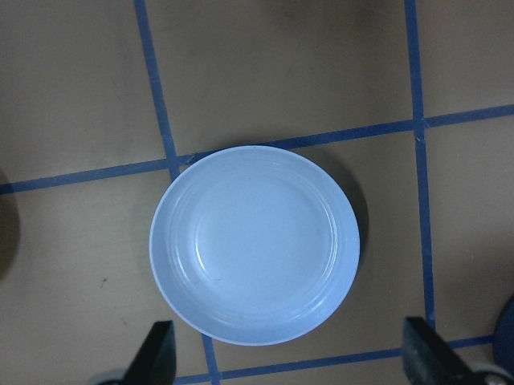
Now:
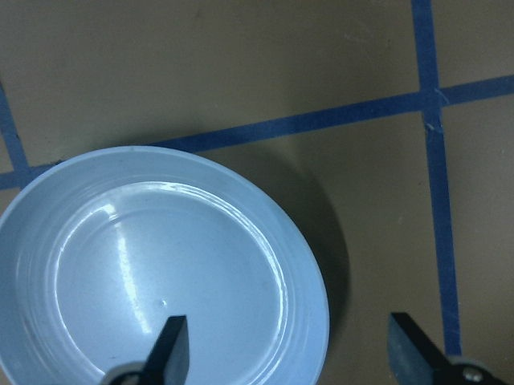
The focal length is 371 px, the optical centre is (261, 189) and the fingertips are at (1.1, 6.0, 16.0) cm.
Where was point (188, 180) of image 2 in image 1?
[279, 166]
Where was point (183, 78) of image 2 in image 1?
[277, 105]
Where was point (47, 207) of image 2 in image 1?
[190, 183]
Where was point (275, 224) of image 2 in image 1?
[331, 194]
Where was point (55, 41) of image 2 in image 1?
[200, 81]
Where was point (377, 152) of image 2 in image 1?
[387, 154]
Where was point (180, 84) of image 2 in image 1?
[275, 109]
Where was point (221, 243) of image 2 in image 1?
[294, 205]
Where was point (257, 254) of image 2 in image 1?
[315, 212]
